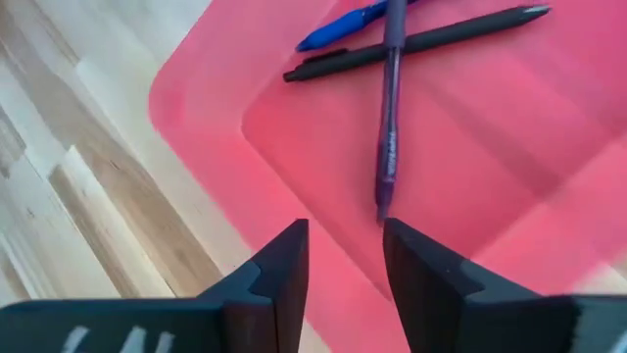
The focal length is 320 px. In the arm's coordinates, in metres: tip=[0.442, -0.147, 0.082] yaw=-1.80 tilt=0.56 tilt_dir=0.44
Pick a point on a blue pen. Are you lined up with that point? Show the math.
Blue pen: pixel (360, 18)
Spot straight below the gripper: (387, 218)
Gap right in the image: about -0.013 m
Gap up in the image: about 0.116 m
Image right, in the arm's axes = (cos(yaw), sin(yaw)) = (cos(-1.80), sin(-1.80)) = (-0.227, -0.974)
Image up, in the arm's axes = (-sin(yaw), cos(yaw)) = (0.974, -0.227)
Move = gap right * image right + gap up * image up = -0.013 * (-0.227, -0.974) + 0.116 * (0.974, -0.227) = (0.116, -0.014) m
Target = tip + move = (0.442, -0.147) + (0.116, -0.014) = (0.558, -0.161) m
Distance to move = sqrt(0.116^2 + (-0.014)^2) = 0.117 m
Lined up (within 0.02 m)? 0.117 >= 0.02, so no
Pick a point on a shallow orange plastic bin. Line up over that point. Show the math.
Shallow orange plastic bin: pixel (512, 186)
Spot straight below the gripper: (387, 218)
Gap right in the image: about 0.065 m
Gap up in the image: about 0.018 m
Image right, in the arm's axes = (cos(yaw), sin(yaw)) = (cos(-1.80), sin(-1.80)) = (-0.227, -0.974)
Image up, in the arm's axes = (-sin(yaw), cos(yaw)) = (0.974, -0.227)
Move = gap right * image right + gap up * image up = 0.065 * (-0.227, -0.974) + 0.018 * (0.974, -0.227) = (0.003, -0.067) m
Target = tip + move = (0.442, -0.147) + (0.003, -0.067) = (0.445, -0.214) m
Distance to move = sqrt(0.003^2 + (-0.067)^2) = 0.067 m
Lined up before moving (within 0.02 m)? 0.067 >= 0.02, so no
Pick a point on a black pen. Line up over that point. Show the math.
Black pen: pixel (340, 60)
Spot straight below the gripper: (387, 218)
Gap right in the image: about -0.025 m
Gap up in the image: about 0.093 m
Image right, in the arm's axes = (cos(yaw), sin(yaw)) = (cos(-1.80), sin(-1.80)) = (-0.227, -0.974)
Image up, in the arm's axes = (-sin(yaw), cos(yaw)) = (0.974, -0.227)
Move = gap right * image right + gap up * image up = -0.025 * (-0.227, -0.974) + 0.093 * (0.974, -0.227) = (0.096, 0.003) m
Target = tip + move = (0.442, -0.147) + (0.096, 0.003) = (0.538, -0.144) m
Distance to move = sqrt(0.096^2 + 0.003^2) = 0.096 m
Lined up before moving (within 0.02 m)? 0.096 >= 0.02, so no
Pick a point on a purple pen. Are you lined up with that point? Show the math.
Purple pen: pixel (386, 155)
Spot straight below the gripper: (387, 218)
Gap right in the image: about 0.002 m
Gap up in the image: about 0.035 m
Image right, in the arm's axes = (cos(yaw), sin(yaw)) = (cos(-1.80), sin(-1.80)) = (-0.227, -0.974)
Image up, in the arm's axes = (-sin(yaw), cos(yaw)) = (0.974, -0.227)
Move = gap right * image right + gap up * image up = 0.002 * (-0.227, -0.974) + 0.035 * (0.974, -0.227) = (0.034, -0.010) m
Target = tip + move = (0.442, -0.147) + (0.034, -0.010) = (0.476, -0.157) m
Distance to move = sqrt(0.034^2 + (-0.010)^2) = 0.035 m
Lined up (within 0.02 m)? 0.035 >= 0.02, so no
